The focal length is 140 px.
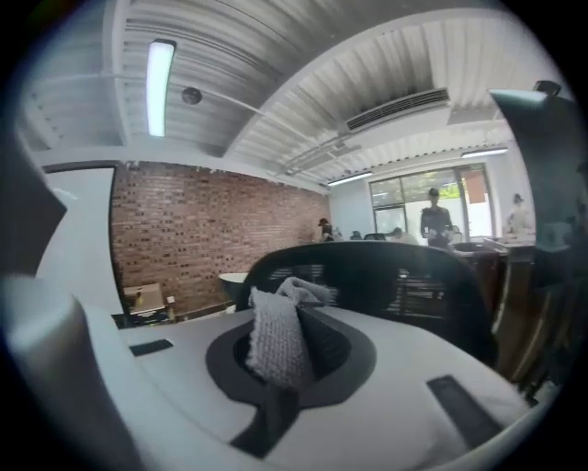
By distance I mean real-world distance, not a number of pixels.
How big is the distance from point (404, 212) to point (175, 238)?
5116mm

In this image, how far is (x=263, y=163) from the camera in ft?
9.439

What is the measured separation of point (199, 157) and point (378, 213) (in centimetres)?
455.1

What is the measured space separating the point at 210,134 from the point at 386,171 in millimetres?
4048

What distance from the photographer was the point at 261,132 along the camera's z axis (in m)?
1.980

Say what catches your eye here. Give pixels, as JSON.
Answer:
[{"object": "ceiling strip light", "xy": [159, 86]}]

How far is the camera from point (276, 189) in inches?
123.42

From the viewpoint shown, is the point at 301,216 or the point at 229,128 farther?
the point at 301,216

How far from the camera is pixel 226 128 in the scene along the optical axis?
1.715m

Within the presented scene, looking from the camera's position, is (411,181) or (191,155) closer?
(191,155)

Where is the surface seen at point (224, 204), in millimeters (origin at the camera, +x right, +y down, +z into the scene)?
(-1281, -530, 2315)

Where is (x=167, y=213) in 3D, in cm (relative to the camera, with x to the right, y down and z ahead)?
(-194.5, -30.7, 165.7)

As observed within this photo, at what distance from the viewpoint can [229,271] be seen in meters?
2.298

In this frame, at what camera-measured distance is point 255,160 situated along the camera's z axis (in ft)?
9.016

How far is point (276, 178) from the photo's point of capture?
3.141 m

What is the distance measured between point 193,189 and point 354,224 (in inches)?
161.17

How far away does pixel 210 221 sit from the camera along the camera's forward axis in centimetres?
213.9

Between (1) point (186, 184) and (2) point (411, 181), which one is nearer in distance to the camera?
(1) point (186, 184)
